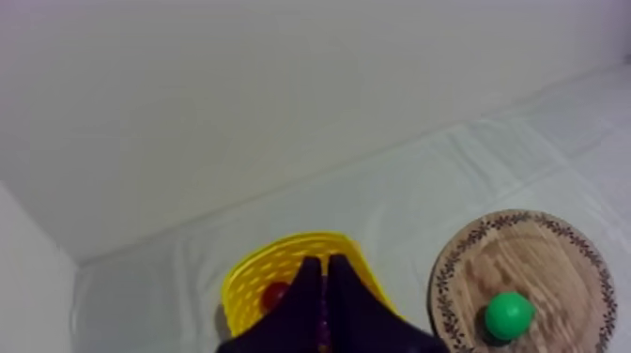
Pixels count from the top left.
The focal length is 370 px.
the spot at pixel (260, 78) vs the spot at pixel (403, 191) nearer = The spot at pixel (260, 78).
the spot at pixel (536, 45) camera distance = 69.0 cm.
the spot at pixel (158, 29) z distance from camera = 44.1 cm.
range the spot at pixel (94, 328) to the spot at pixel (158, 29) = 55.0 cm.
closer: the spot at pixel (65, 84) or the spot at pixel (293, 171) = The spot at pixel (65, 84).
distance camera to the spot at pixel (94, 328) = 56.2 cm.
